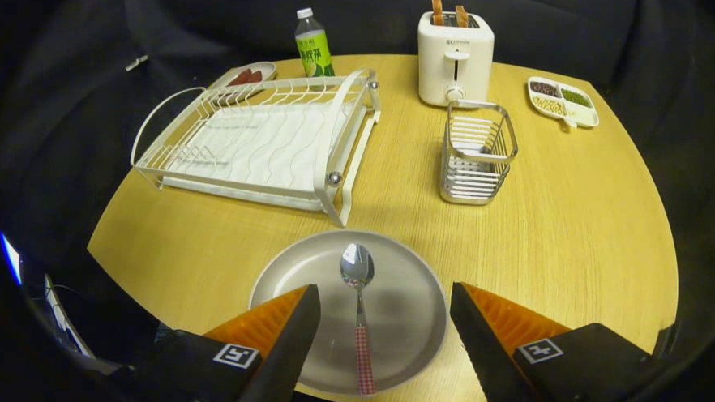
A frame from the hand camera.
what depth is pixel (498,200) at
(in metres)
0.293 m

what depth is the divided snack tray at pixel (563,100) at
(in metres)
0.361 m

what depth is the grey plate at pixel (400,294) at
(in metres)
0.244 m

